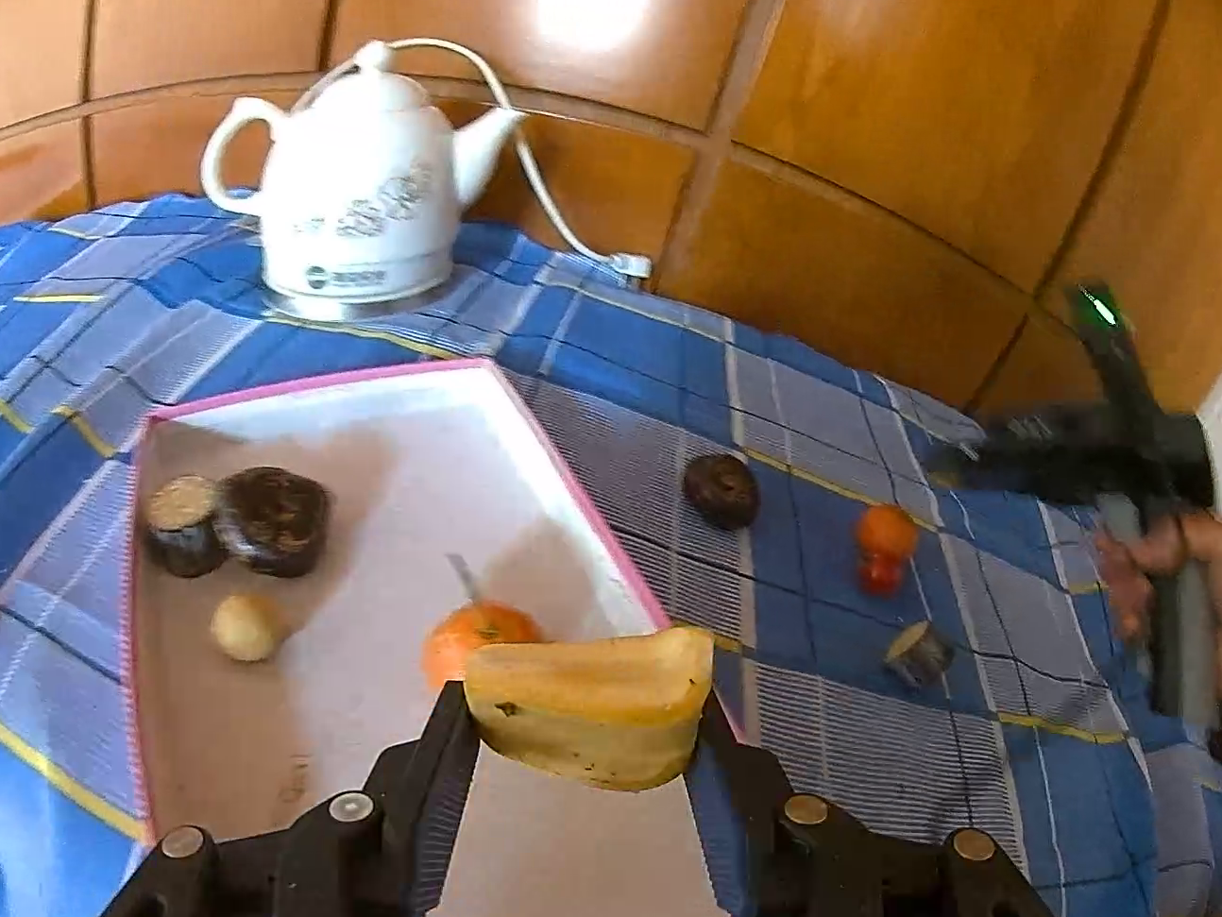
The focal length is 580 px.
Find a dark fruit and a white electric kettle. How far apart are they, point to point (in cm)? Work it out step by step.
Dark fruit: at (719, 484), depth ≈ 29.8 cm
White electric kettle: at (367, 181), depth ≈ 29.9 cm
Difference across the image ≈ 28.7 cm
Depth difference = 29.9 − 29.8 = 0.1 cm
Distance = √(difference across the image² + depth difference²) = √(28.7² + 0.1²) = 28.7 cm
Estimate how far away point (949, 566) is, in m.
0.347
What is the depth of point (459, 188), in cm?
35.0
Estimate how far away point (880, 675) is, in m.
0.265
